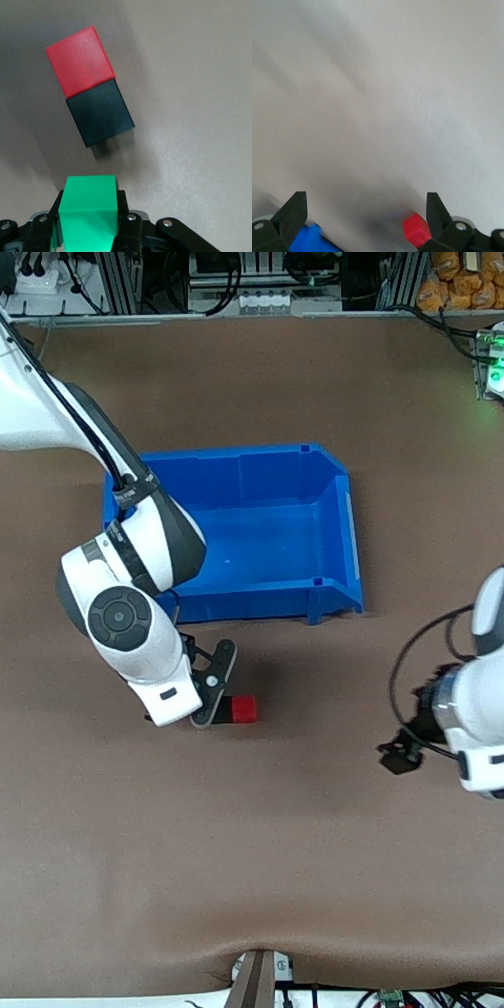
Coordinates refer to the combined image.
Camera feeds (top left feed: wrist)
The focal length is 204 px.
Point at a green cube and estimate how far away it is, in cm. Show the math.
Pixel: (88, 220)
Edges: (59, 214), (117, 213)
Apparent span = √((117 - 59)² + (214 - 213)²) = 58 px
Physical span ≈ 3.4 cm
Distance from the camera = focal length × physical span / apparent span = 204 × 3.4 / 58 = 12.0 cm
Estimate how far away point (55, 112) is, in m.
0.166
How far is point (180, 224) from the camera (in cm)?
10.7
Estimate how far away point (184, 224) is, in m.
0.107
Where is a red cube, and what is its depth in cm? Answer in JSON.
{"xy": [79, 61], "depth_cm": 12.2}
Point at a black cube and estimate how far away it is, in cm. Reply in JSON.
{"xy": [100, 115], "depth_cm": 12.7}
